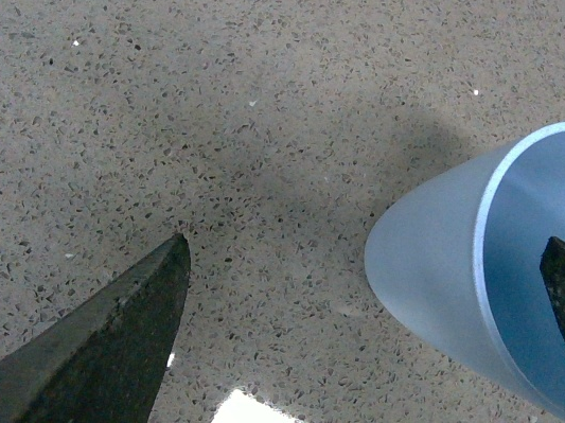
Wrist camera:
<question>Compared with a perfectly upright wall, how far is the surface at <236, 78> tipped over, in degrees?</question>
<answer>90°</answer>
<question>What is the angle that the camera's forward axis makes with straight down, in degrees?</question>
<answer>13°</answer>
